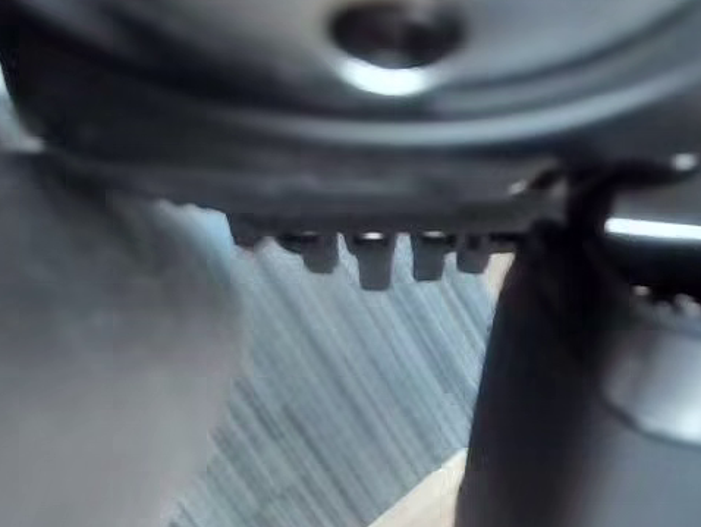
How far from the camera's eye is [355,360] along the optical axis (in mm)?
604

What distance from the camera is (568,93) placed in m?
0.046

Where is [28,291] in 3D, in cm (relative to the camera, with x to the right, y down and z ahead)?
(-7.0, 0.7, 10.6)

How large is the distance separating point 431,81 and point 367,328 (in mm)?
572

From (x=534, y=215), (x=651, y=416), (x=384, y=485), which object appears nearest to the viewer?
(x=651, y=416)

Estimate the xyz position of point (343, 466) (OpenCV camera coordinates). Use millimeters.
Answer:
(-8, 286, 604)

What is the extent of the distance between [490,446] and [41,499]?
10.3 centimetres

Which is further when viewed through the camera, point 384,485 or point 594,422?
point 384,485

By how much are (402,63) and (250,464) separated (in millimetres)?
620

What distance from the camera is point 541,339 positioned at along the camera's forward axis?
0.171ft

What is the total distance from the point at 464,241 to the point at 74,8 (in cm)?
8.1

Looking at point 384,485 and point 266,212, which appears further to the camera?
point 384,485

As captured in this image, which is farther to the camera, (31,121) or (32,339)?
(32,339)

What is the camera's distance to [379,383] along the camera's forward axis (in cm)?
61.1

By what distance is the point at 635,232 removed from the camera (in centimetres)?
5.0

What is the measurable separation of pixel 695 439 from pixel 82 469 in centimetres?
12.9

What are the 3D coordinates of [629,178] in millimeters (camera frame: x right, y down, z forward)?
(35, -11, 51)

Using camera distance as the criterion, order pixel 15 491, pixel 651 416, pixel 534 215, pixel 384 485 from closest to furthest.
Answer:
pixel 651 416 → pixel 534 215 → pixel 15 491 → pixel 384 485

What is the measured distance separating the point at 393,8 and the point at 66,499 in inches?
5.01

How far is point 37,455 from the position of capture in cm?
10.2

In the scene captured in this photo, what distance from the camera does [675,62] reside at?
0.045 m

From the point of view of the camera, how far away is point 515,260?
2.62 inches

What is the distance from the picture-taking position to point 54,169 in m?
0.124
